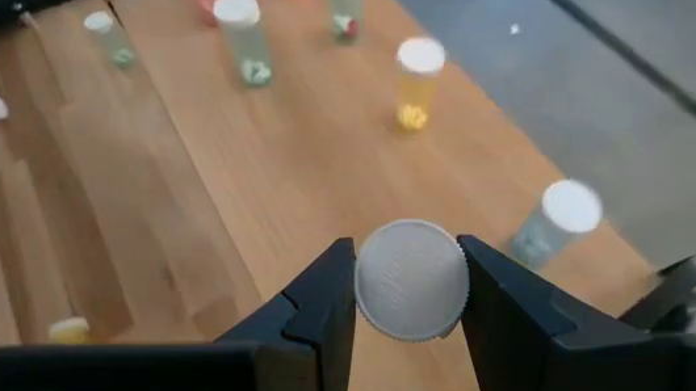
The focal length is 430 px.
Question: I'd like the distance from the camera to the spot at pixel x=683, y=263. Report lengths in centimeters.
Answer: 20.9

Question: Please determine how far apart the spot at pixel x=66, y=204 and the spot at pixel x=644, y=289 are. Report lengths in centimeters.
Answer: 49.3

Question: distance from camera to the spot at pixel x=504, y=247? Report lengths in centimeters.
Answer: 24.8

Question: Estimate depth: the spot at pixel x=644, y=289. Report lengths in centimeters.
Answer: 23.2

Question: Measure the straight-line distance from the spot at pixel x=536, y=46 to the spot at pixel x=655, y=202. Report lengths in centimeters.
Answer: 73.2

